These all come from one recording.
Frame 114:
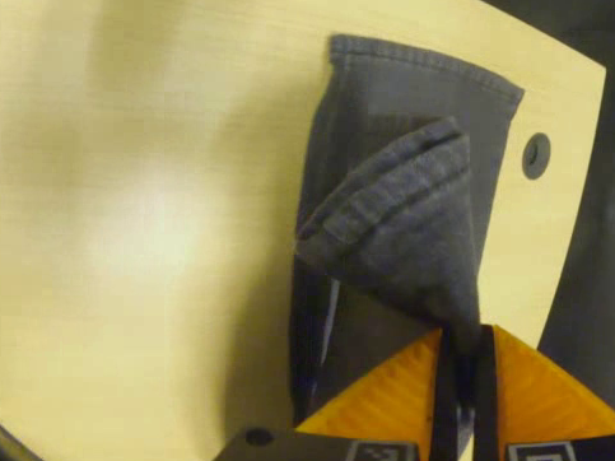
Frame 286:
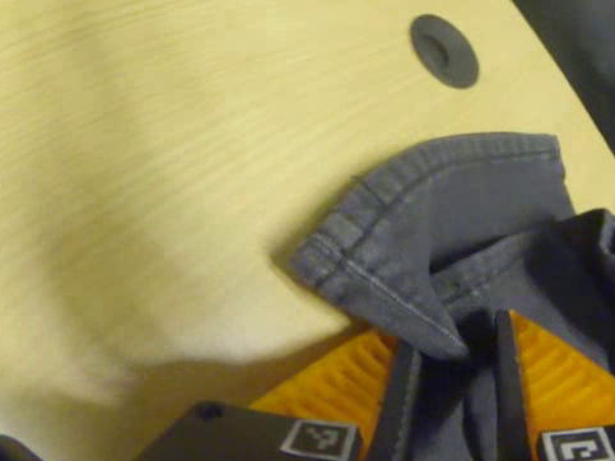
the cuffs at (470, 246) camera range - 17.2 cm
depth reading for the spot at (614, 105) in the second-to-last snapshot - 60.0 cm
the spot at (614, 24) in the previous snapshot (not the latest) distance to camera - 58.3 cm
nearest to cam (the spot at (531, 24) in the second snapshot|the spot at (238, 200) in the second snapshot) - The spot at (238, 200) in the second snapshot
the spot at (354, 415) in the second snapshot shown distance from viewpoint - 9.4 cm
